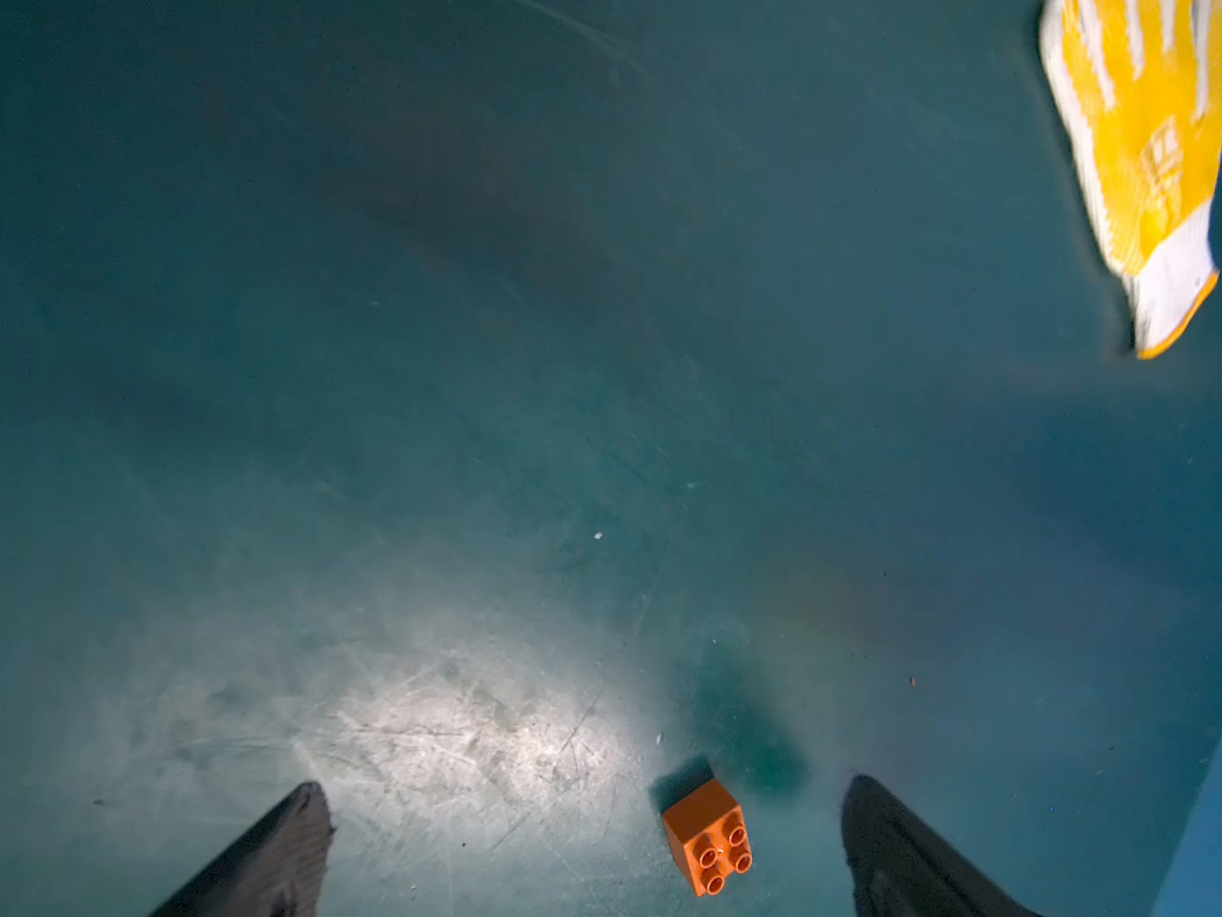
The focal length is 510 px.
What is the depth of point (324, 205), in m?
0.146
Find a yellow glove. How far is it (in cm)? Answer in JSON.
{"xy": [1138, 159], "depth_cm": 26.6}
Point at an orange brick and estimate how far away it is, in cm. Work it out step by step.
Pixel: (707, 836)
Opposite edges: (675, 862), (743, 814)
Span in the image = sqrt((743 - 675)^2 + (862 - 814)^2) = 83 px
True span ≈ 3.7 cm
Depth = focal length * true span / span in the image = 510 * 3.7 / 83 = 22.7 cm
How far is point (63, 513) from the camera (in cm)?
13.6
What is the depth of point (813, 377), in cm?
22.6
